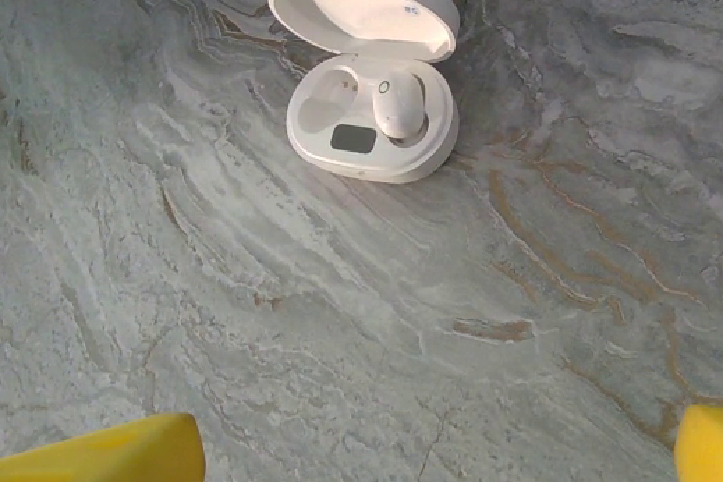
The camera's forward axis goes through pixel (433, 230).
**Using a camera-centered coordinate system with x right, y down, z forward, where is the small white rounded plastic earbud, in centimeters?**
(-1.0, -3.8, 16.4)

